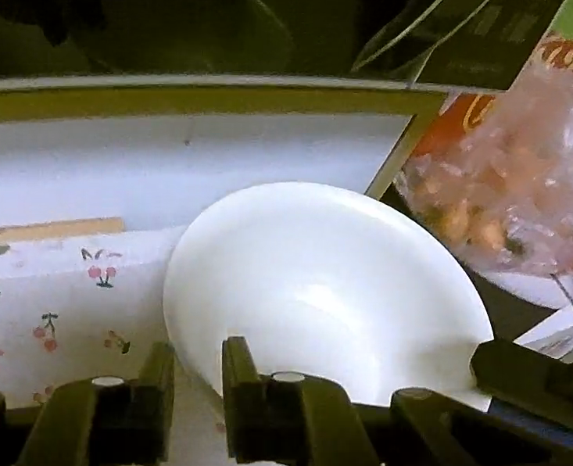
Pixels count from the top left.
* **pixel of the white bowl:** (319, 284)
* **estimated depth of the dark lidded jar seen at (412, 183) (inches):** No dark lidded jar in this image.
* **pixel (198, 188) range from camera (inches):** 12.5
* **farther object (pixel (110, 225) | pixel (501, 349)):** pixel (110, 225)
